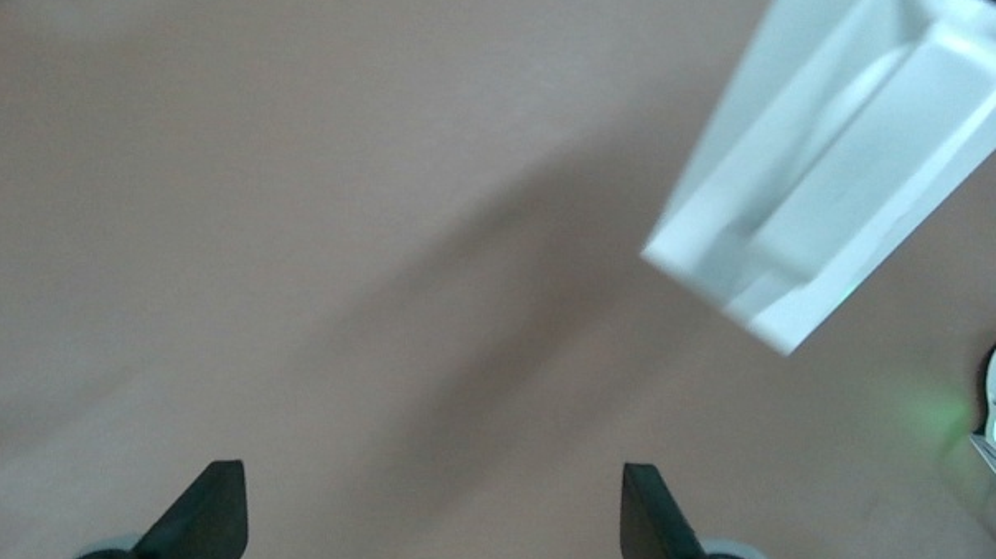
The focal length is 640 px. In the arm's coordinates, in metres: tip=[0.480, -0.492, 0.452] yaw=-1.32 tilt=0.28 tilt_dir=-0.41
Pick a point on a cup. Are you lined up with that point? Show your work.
Cup: pixel (831, 170)
Where the gripper would land: (381, 389)
Gap right in the image ≈ 0.158 m
Gap up in the image ≈ 0.103 m
Image right, in the arm's axes = (cos(yaw), sin(yaw)) = (cos(-1.32), sin(-1.32)) = (0.248, -0.969)
Image up, in the arm's axes = (-sin(yaw), cos(yaw)) = (0.969, 0.248)
Move = gap right × image right + gap up × image up = 0.158 × (0.248, -0.969) + 0.103 × (0.969, 0.248) = (0.139, -0.128) m
New position = tip + move = (0.480, -0.492) + (0.139, -0.128) = (0.619, -0.620) m
Length of the move = √(0.139² + (-0.128)²) = 0.189 m
Lined up (within 0.02 m)? 0.189 ≥ 0.02, so no
